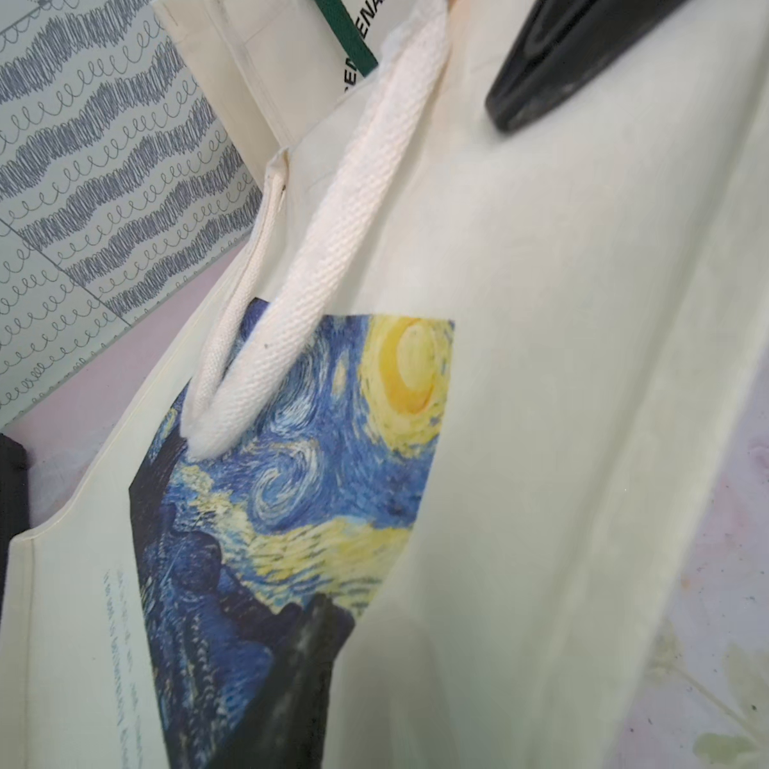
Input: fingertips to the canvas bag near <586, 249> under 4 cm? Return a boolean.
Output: False
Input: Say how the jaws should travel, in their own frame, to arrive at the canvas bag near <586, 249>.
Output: 3.5 cm to the right, 7.1 cm up, 2.0 cm forward
